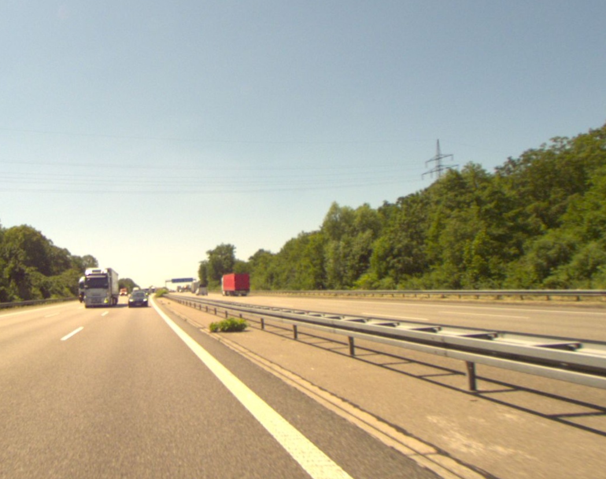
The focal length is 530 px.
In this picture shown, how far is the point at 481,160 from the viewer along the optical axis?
192 ft

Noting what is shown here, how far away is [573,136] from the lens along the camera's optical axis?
74.5 m

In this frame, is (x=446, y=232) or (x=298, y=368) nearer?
(x=298, y=368)

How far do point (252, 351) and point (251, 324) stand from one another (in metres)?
8.58

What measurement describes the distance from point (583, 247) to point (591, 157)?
4018 cm

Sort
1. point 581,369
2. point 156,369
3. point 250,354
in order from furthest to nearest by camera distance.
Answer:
point 250,354
point 156,369
point 581,369

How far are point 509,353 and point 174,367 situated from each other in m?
5.99

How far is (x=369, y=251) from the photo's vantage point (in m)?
65.1

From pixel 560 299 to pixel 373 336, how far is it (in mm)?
26209

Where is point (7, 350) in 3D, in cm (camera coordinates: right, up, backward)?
(-824, -307, -1297)

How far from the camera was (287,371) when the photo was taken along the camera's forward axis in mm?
10360

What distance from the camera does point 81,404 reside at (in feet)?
23.0

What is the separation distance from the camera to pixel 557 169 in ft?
222

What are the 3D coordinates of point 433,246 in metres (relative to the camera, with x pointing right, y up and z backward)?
(10.11, -0.88, -51.50)

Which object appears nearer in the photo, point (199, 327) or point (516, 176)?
point (199, 327)

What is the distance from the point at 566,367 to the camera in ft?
22.4

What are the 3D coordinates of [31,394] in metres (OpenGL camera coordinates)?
(-4.31, -2.47, -7.45)

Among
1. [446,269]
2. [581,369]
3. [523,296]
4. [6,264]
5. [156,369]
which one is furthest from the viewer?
[6,264]

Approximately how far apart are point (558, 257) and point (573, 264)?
2.53m

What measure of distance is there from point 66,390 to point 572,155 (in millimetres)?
67111

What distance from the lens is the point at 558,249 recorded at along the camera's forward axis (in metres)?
38.9

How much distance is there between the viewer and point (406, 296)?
158ft

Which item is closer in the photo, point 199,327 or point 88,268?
point 199,327
